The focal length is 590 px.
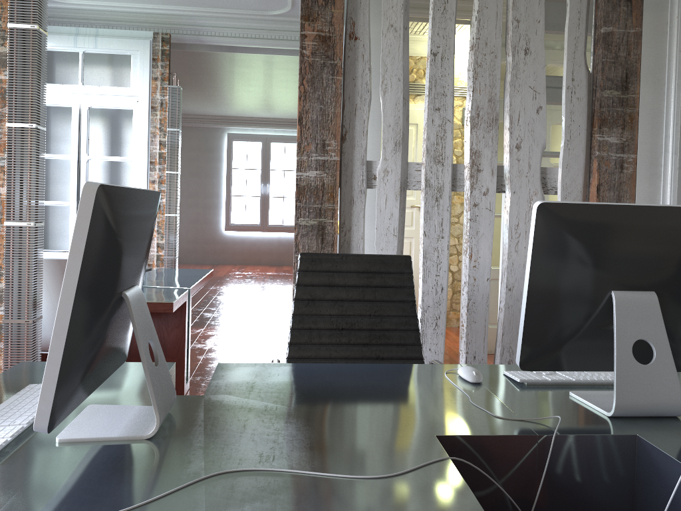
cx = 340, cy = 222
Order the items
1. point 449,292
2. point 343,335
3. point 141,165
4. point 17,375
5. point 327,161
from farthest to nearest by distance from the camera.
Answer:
point 449,292
point 141,165
point 327,161
point 343,335
point 17,375

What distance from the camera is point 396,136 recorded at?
2.48 m

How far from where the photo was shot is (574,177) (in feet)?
8.39

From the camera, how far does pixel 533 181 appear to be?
2.54 meters

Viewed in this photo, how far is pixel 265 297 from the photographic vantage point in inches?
305

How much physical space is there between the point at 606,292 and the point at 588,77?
4.88 feet

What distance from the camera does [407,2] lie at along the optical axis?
8.15ft

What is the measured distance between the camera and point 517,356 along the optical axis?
1.45 m

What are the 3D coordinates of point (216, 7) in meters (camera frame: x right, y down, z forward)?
(-1.14, -1.97, 5.39)

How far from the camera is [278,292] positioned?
8272mm

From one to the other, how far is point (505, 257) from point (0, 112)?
2.17 meters

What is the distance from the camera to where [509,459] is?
1.20m

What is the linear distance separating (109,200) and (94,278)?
0.13 metres

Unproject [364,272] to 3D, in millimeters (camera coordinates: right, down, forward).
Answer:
(88, 181, 2143)

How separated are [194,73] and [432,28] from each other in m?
6.24

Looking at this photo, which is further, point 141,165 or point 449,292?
point 449,292

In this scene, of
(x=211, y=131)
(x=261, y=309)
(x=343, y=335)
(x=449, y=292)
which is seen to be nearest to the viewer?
(x=343, y=335)

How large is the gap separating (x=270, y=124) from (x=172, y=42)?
20.4 ft

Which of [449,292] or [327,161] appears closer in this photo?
[327,161]

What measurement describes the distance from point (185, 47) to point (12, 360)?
14.4ft

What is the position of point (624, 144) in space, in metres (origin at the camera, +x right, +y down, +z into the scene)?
(1.22, -0.33, 2.53)

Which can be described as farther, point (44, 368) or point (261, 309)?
point (261, 309)

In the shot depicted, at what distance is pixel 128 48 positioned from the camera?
5.44 meters
